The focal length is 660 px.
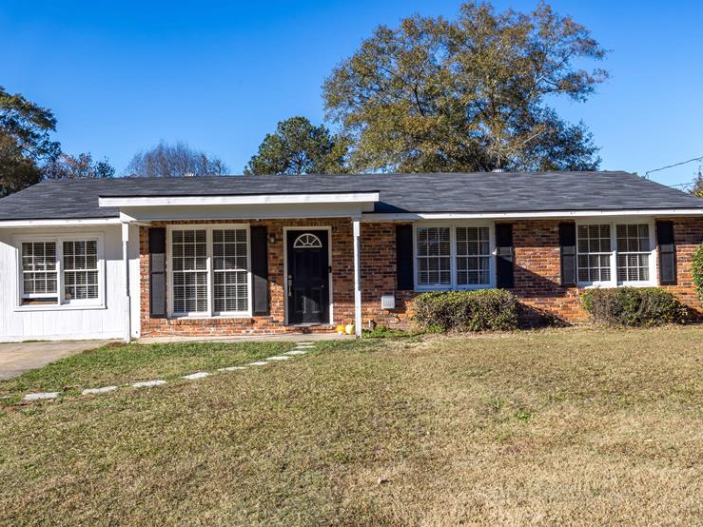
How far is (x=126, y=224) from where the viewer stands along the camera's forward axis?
1235 cm

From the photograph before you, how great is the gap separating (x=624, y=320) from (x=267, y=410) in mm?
8914

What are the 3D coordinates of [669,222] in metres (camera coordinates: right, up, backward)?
(6.53, 0.85, -13.59)

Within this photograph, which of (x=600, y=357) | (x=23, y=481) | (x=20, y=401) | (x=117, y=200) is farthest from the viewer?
(x=117, y=200)

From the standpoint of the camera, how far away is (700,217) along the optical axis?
13619 mm

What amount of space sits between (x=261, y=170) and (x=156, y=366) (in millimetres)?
33979

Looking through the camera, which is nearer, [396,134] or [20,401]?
[20,401]

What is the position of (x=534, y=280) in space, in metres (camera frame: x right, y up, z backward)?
(3.75, -0.34, -13.58)

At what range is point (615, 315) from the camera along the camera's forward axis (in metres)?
12.8

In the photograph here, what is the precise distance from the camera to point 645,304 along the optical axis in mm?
12739

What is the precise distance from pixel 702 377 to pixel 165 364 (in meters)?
6.79

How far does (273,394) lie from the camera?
690 centimetres

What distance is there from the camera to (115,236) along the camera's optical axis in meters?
13.4

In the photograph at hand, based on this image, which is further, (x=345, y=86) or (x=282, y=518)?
(x=345, y=86)

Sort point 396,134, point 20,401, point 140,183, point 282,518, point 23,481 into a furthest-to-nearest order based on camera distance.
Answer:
point 396,134 → point 140,183 → point 20,401 → point 23,481 → point 282,518

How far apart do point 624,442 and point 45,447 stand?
438cm

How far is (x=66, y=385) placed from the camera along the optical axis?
790 centimetres

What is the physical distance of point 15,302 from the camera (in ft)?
44.0

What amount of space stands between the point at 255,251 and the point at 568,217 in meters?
6.34

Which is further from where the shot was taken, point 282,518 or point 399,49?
point 399,49

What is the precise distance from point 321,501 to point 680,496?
2046 mm

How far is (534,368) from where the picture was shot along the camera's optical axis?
7977 mm

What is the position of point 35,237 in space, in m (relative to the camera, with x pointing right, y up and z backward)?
(-6.43, 0.53, -13.42)
